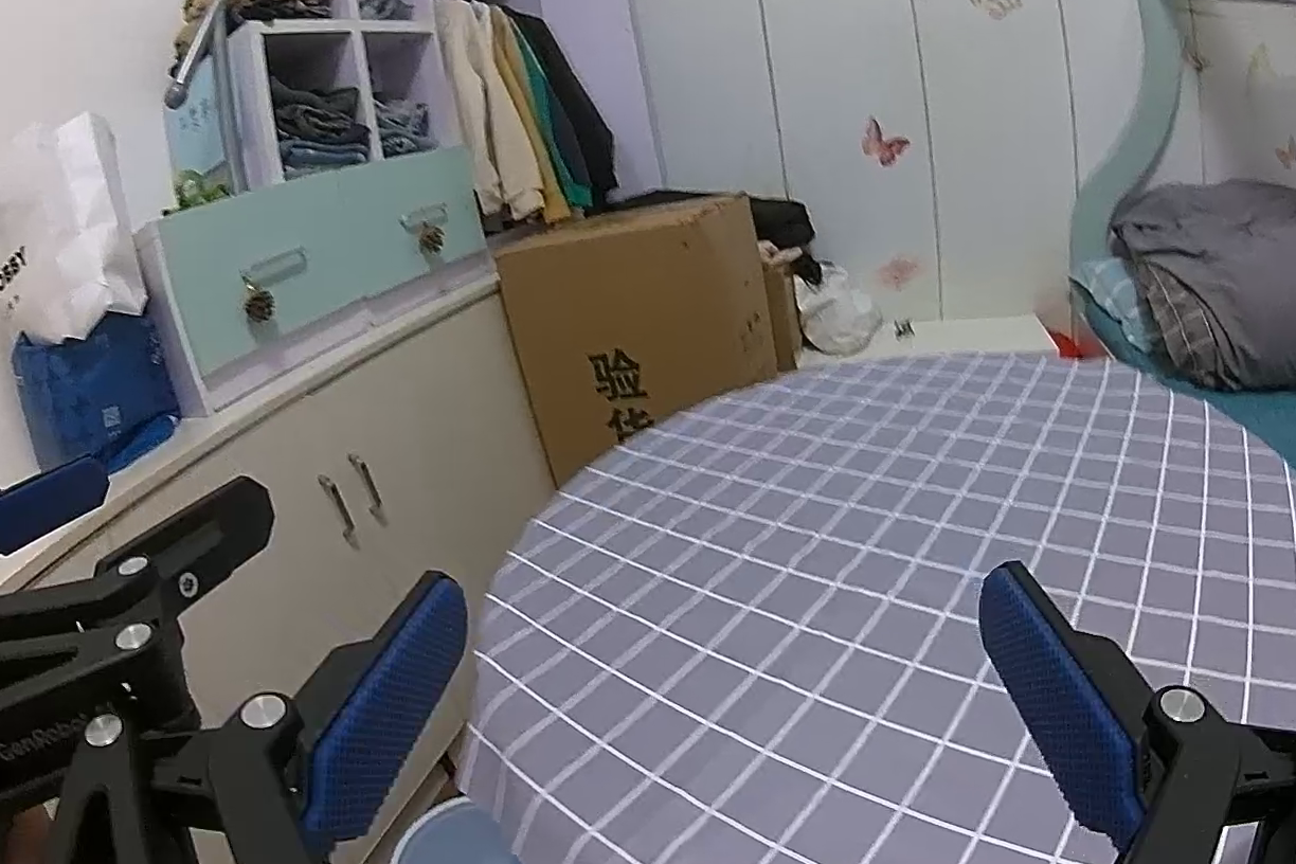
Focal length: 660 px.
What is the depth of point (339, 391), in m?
0.865
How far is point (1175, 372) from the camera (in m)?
1.042
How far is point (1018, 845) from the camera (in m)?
0.182
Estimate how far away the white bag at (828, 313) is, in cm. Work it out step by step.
True size ≈ 18.1 cm
Edge pixels: (805, 336), (855, 288)
Apparent size = √((855 - 805)² + (336 - 288)²) = 69 px
Depth = focal length × true size / apparent size = 660 × 18.1 / 69 = 173.1 cm
